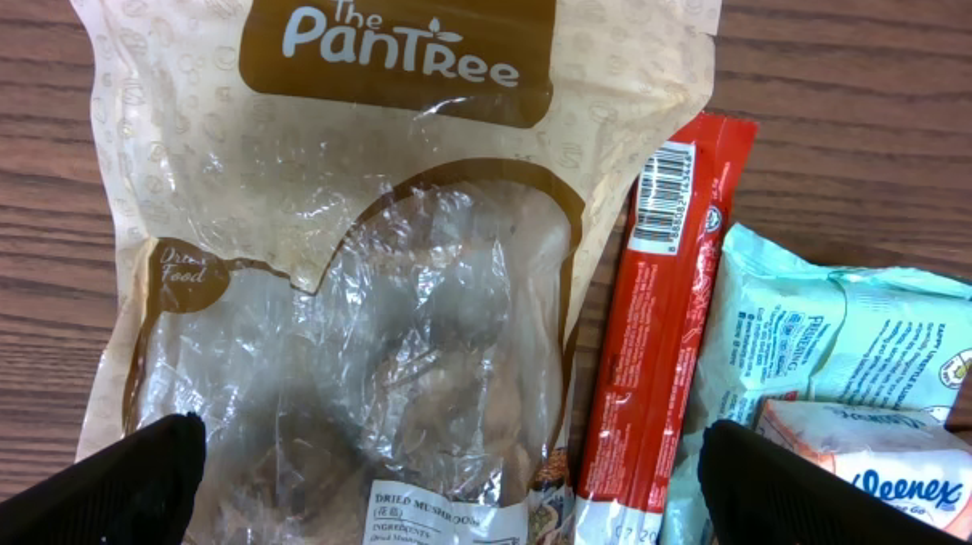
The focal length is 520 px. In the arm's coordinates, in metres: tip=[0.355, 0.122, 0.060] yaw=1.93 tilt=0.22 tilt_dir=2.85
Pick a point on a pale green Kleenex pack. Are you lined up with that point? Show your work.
Pale green Kleenex pack: pixel (823, 334)
Spot straight below the gripper: (432, 347)
Error right in the picture: about 0.108 m
Error up in the picture: about 0.000 m
Picture right, in the arm's axes = (cos(yaw), sin(yaw)) = (cos(1.93), sin(1.93)) = (-0.352, 0.936)
Picture up, in the arm's axes = (-sin(yaw), cos(yaw)) = (-0.936, -0.352)
Move = error right * picture right + error up * picture up = 0.108 * (-0.352, 0.936) + 0.000 * (-0.936, -0.352) = (-0.038, 0.101) m
New position = tip + move = (0.355, 0.122) + (-0.038, 0.101) = (0.317, 0.223) m
Length of the move = sqrt((-0.038)^2 + 0.101^2) = 0.108 m
Lined up (within 0.02 m)? 0.108 >= 0.02, so no
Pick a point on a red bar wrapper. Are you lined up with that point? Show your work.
Red bar wrapper: pixel (688, 178)
Spot straight below the gripper: (432, 347)
Error right in the picture: about 0.074 m
Error up in the picture: about 0.042 m
Picture right, in the arm's axes = (cos(yaw), sin(yaw)) = (cos(1.93), sin(1.93)) = (-0.352, 0.936)
Picture up, in the arm's axes = (-sin(yaw), cos(yaw)) = (-0.936, -0.352)
Move = error right * picture right + error up * picture up = 0.074 * (-0.352, 0.936) + 0.042 * (-0.936, -0.352) = (-0.065, 0.054) m
New position = tip + move = (0.355, 0.122) + (-0.065, 0.054) = (0.290, 0.176) m
Length of the move = sqrt((-0.065)^2 + 0.054^2) = 0.085 m
Lined up (within 0.02 m)? 0.085 >= 0.02, so no
